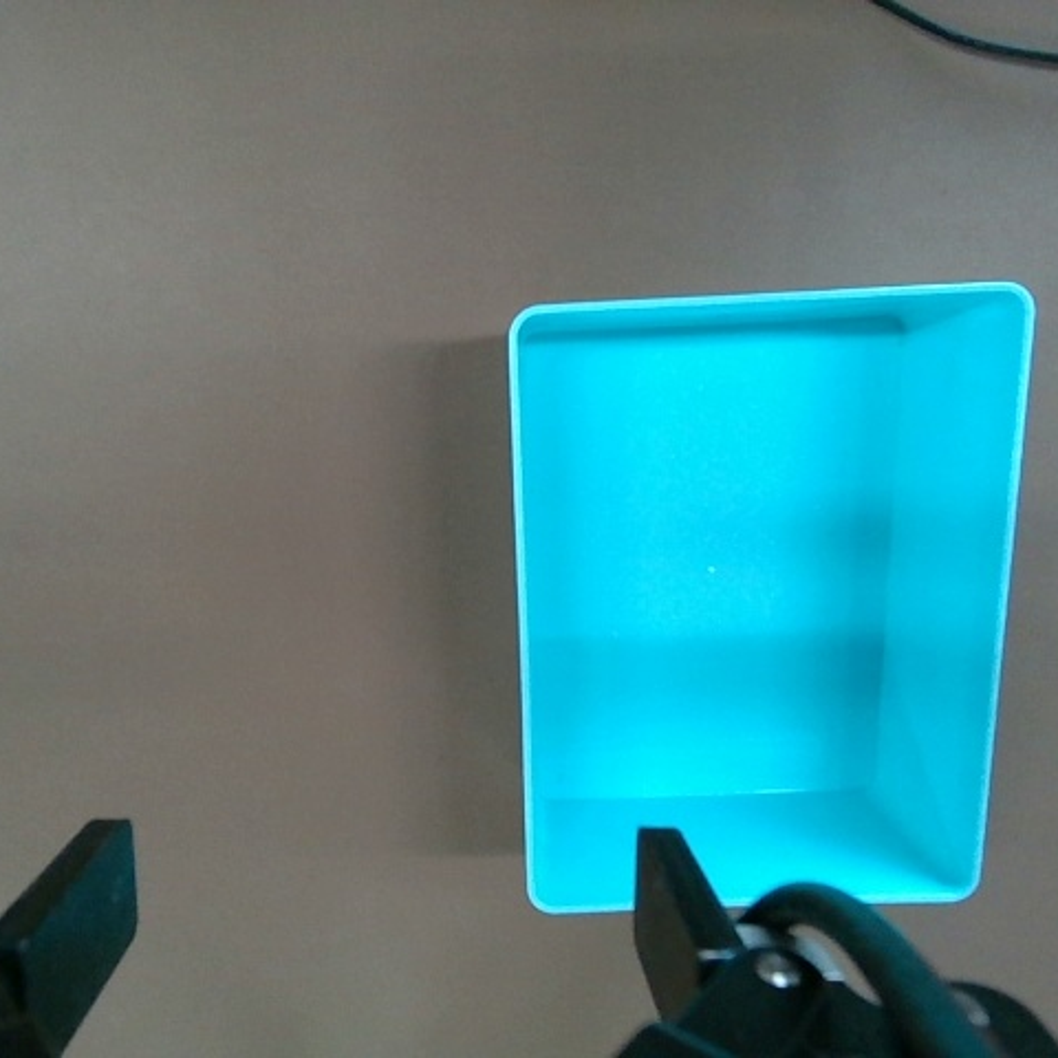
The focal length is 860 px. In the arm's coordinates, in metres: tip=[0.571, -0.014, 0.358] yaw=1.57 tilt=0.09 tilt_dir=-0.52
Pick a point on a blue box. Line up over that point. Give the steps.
Blue box: at (768, 479)
Going straight down, the gripper lands at: (450, 517)
Error right in the picture ≈ 0.189 m
Error up in the picture ≈ 0.023 m
Picture right, in the arm's axes = (cos(yaw), sin(yaw)) = (cos(1.57), sin(1.57)) = (0.001, 1.000)
Picture up, in the arm's axes = (-sin(yaw), cos(yaw)) = (-1.000, 0.001)
Move = error right × picture right + error up × picture up = 0.189 × (0.001, 1.000) + 0.023 × (-1.000, 0.001) = (-0.023, 0.189) m
Goal = tip + move = (0.571, -0.014) + (-0.023, 0.189) = (0.548, 0.175) m
Distance to move = √((-0.023)² + 0.189²) = 0.190 m
Lined up before moving (within 0.02 m)? 0.190 ≥ 0.02, so no
